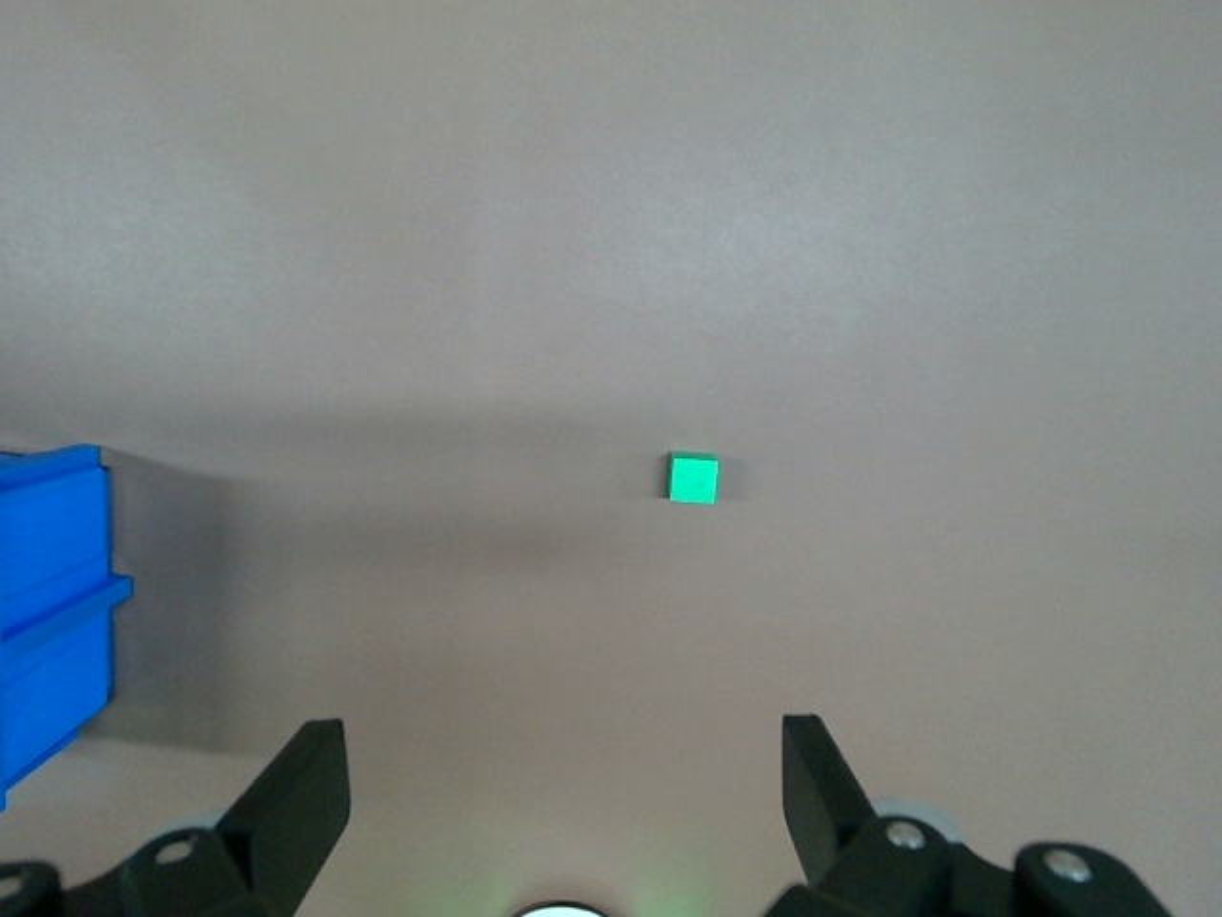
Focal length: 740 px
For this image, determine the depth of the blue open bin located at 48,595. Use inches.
22.6 inches

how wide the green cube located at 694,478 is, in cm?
3.9 centimeters

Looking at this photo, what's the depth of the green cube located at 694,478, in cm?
58.9 centimeters

